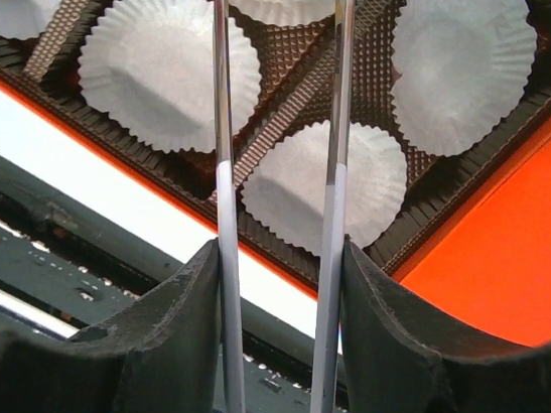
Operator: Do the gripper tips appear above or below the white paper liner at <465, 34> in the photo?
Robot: below
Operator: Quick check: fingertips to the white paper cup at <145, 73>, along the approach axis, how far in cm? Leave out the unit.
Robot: 12.2
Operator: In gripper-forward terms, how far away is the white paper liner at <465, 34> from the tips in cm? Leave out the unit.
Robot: 14.1
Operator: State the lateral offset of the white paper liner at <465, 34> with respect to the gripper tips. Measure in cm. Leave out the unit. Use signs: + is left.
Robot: -10.1
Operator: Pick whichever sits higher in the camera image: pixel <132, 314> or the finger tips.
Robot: the finger tips
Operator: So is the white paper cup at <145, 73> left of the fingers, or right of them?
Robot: left
